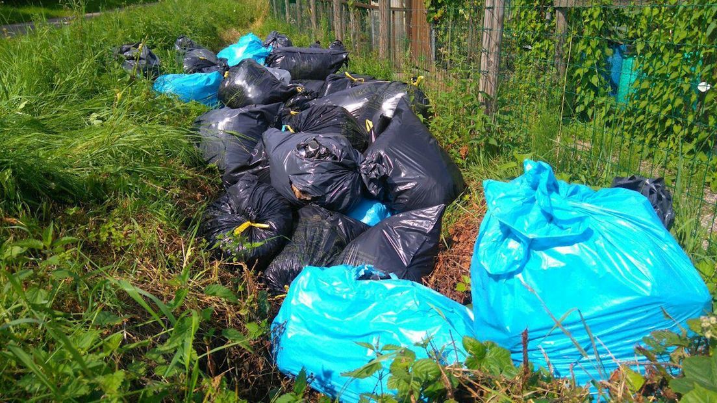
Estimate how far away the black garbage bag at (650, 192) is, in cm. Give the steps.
Edge pixels: (614, 177), (673, 222)
True size: about 28.7 cm
Apparent size = sqrt((673 - 614)^2 + (222 - 177)^2) = 74 px
Focal length: about 510 px
Distance from the camera = focal length * true size / apparent size = 510 * 28.7 / 74 = 197.8 cm
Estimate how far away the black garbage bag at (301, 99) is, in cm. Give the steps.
Edge pixels: (307, 88), (292, 115)
True size: about 22.0 cm
Apparent size = sqrt((307 - 292)^2 + (115 - 88)^2) = 31 px
Distance from the camera = focal length * true size / apparent size = 510 * 22.0 / 31 = 361.9 cm
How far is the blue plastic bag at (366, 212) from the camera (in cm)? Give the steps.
Edge pixels: (346, 214), (391, 213)
True size: about 24.3 cm
Apparent size = sqrt((391 - 346)^2 + (214 - 213)^2) = 45 px
Distance from the camera = focal length * true size / apparent size = 510 * 24.3 / 45 = 275.4 cm
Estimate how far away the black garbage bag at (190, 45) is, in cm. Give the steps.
Edge pixels: (180, 35), (201, 49)
True size: about 26.7 cm
Apparent size = sqrt((201 - 180)^2 + (49 - 35)^2) = 25 px
Distance from the camera = focal length * true size / apparent size = 510 * 26.7 / 25 = 544.7 cm
